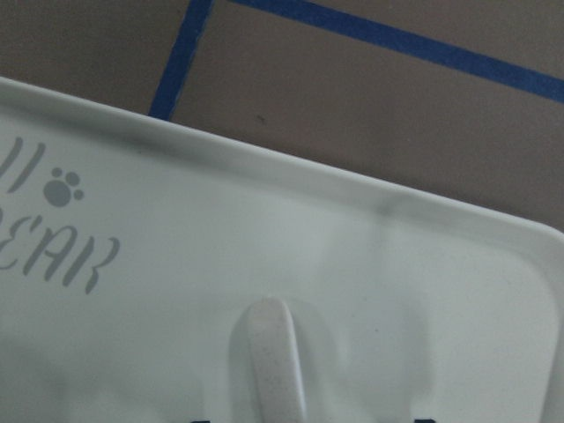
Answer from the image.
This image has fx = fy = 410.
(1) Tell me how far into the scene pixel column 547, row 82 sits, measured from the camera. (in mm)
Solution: 171 millimeters
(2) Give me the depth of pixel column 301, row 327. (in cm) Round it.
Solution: 16 centimeters
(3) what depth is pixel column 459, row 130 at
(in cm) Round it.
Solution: 17 centimeters
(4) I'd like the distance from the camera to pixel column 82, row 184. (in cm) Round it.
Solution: 17 centimeters
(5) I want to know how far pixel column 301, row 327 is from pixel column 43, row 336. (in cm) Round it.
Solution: 10 centimeters
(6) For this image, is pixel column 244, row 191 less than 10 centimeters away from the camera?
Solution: no
